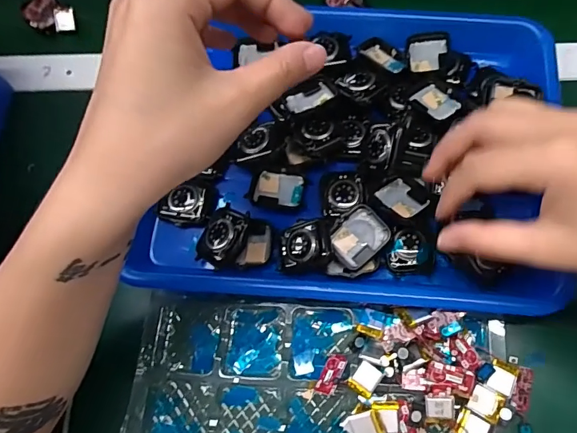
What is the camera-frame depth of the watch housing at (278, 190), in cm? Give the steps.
Edges: (251, 190), (304, 190)
Physical size across the view ≈ 4.1 cm
Size in the image = 304 - 251 = 53 px
Focal length ≈ 410 px
Depth = focal length × physical size / size in the image = 410 × 4.1 / 53 = 31.7 cm
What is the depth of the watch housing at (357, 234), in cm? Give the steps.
Edges: (379, 217), (336, 259)
Physical size across the view ≈ 4.3 cm
Size in the image = √((379 - 336)² + (259 - 217)²) = 60 px
Depth = focal length × physical size / size in the image = 410 × 4.3 / 60 = 29.4 cm
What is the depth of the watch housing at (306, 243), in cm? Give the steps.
Edges: (306, 221), (306, 272)
Physical size across the view ≈ 3.7 cm
Size in the image = 272 - 221 = 51 px
Depth = focal length × physical size / size in the image = 410 × 3.7 / 51 = 29.7 cm
